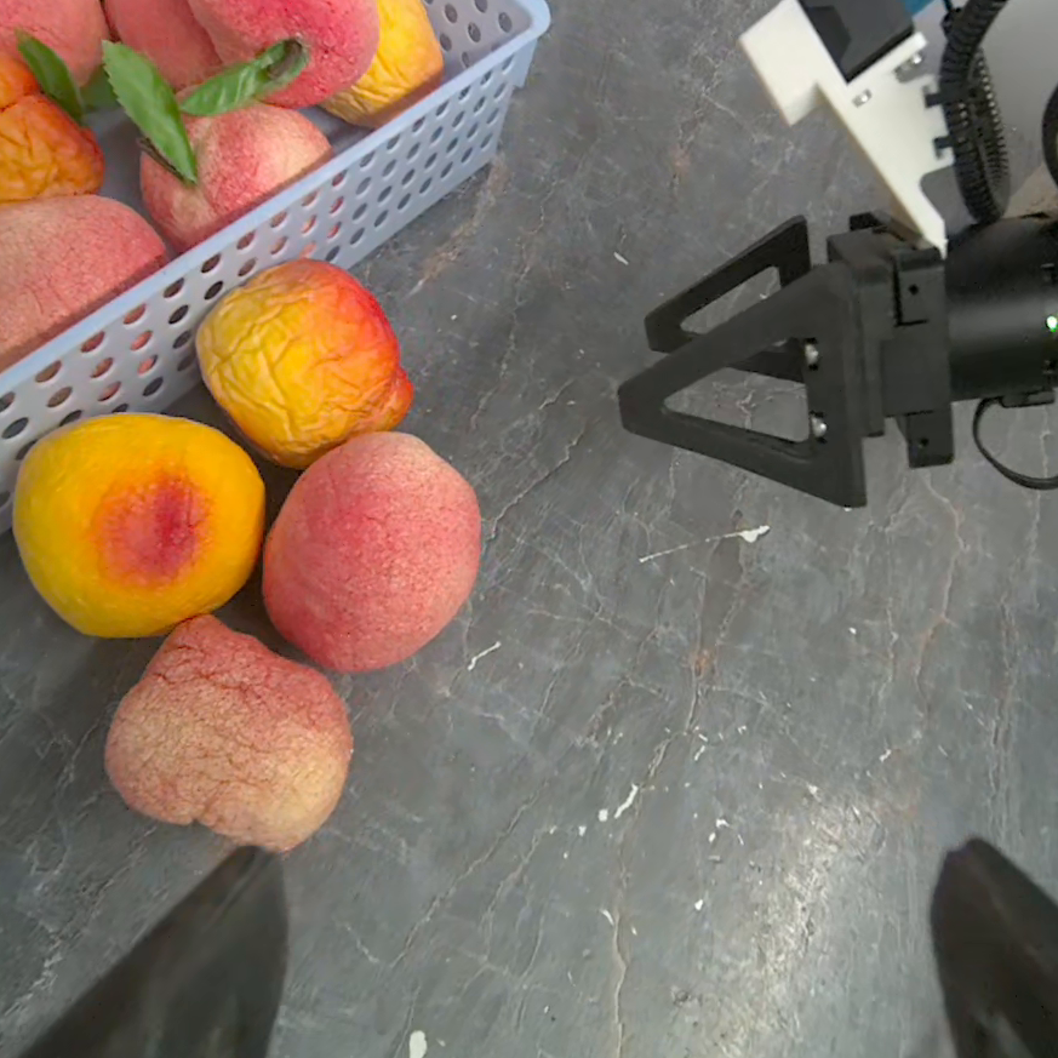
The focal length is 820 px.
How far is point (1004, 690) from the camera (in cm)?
37.9
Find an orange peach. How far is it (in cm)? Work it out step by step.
Position in the image: (230, 739)
Edges: (129, 692), (338, 796)
Apparent span = √((338 − 129)² + (796 − 692)²) = 233 px
Actual span ≈ 6.5 cm
Depth = focal length × actual span ÷ apparent span = 820 × 6.5 ÷ 233 = 22.9 cm
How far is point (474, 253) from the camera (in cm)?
40.0
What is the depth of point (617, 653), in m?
0.331
